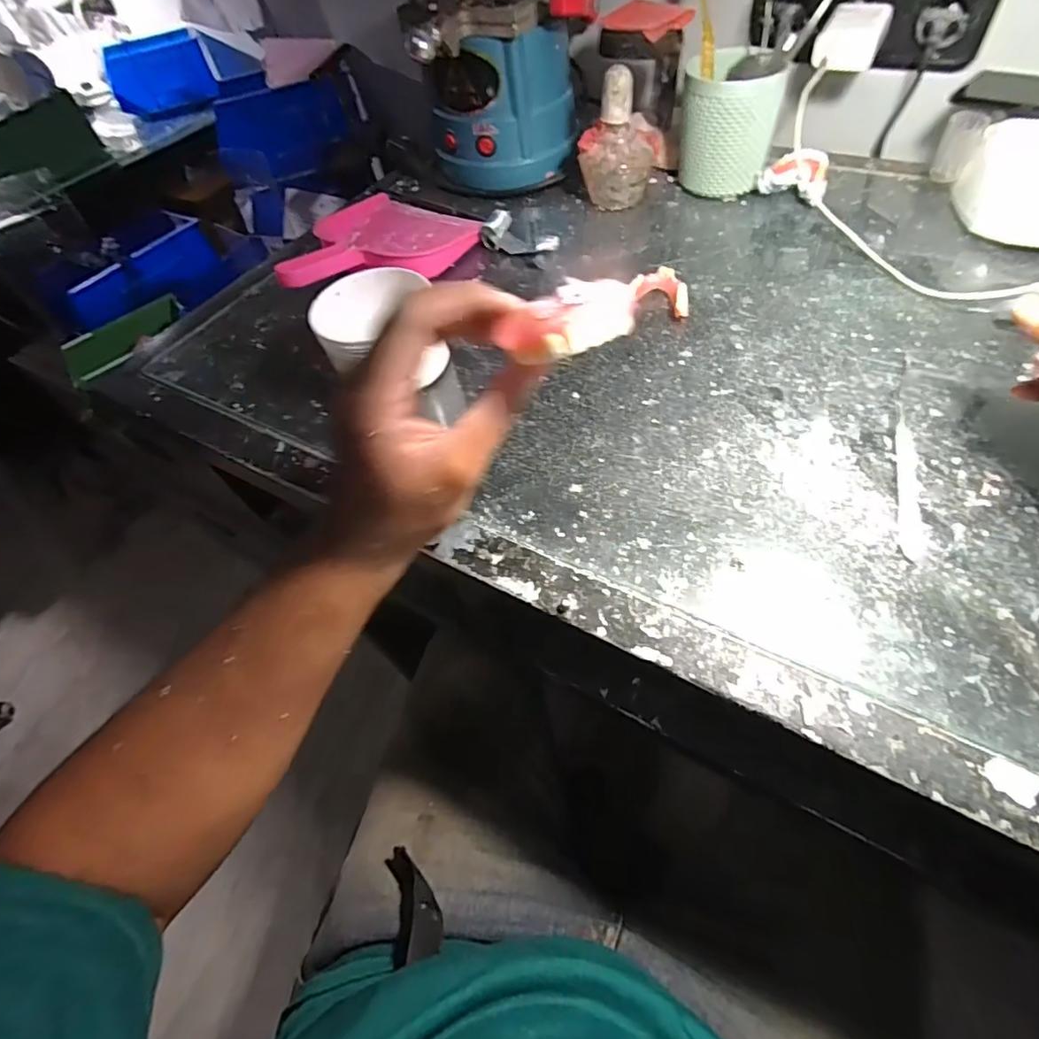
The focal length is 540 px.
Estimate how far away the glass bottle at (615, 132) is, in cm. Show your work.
Opposite edges: (606, 71), (639, 203)
Physical size ≈ 13.7 cm
Apparent size = sqrt((639 - 606)^2 + (203 - 71)^2) = 136 px
Distance from the camera = focal length * physical size / apparent size = 540 * 13.7 / 136 = 54.4 cm
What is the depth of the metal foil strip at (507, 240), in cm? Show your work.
Opposite edges: (487, 217), (554, 251)
Physical size ≈ 7.4 cm
Apparent size = sqrt((554 - 487)^2 + (251 - 217)^2) = 75 px
Distance from the camera = focal length * physical size / apparent size = 540 * 7.4 / 75 = 53.3 cm
